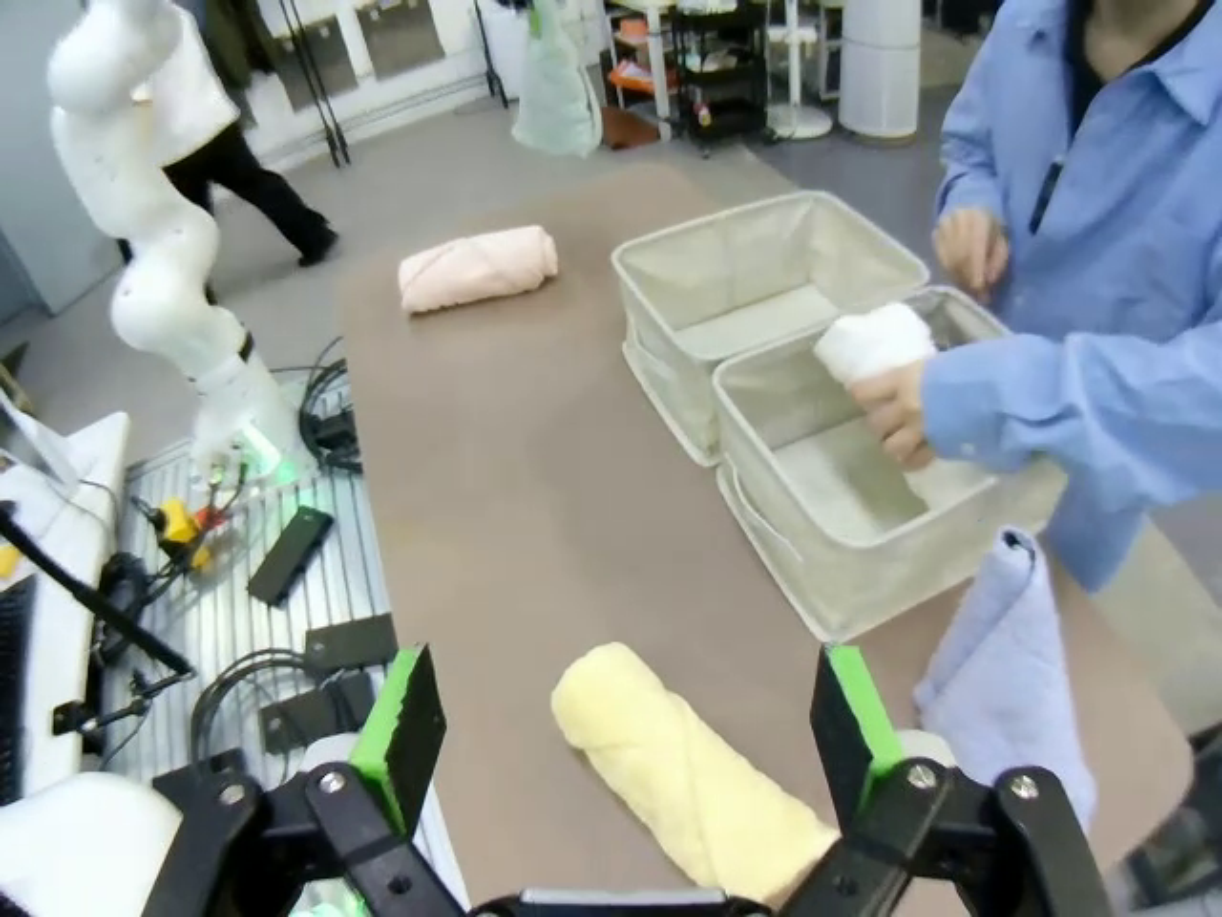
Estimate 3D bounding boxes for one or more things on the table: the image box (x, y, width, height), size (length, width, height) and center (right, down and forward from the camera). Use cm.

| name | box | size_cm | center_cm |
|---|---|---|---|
| light blue towel | [915, 529, 181, 298] | [18.9, 7.4, 18.6] | [28.2, 17.9, 39.1] |

